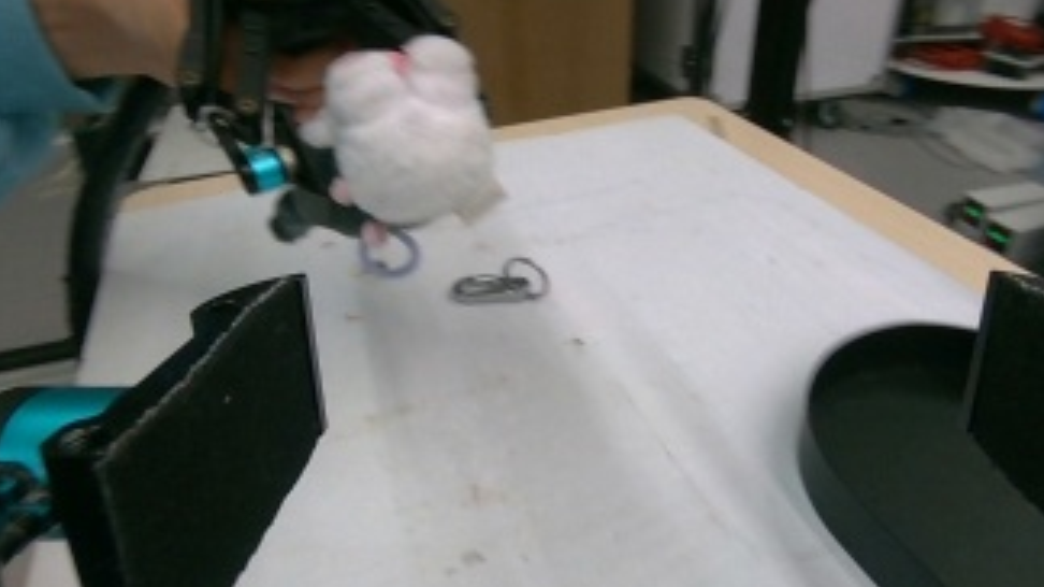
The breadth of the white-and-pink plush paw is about 45 mm.
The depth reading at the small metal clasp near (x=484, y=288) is 440 mm.
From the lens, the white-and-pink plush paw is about 201 mm away.
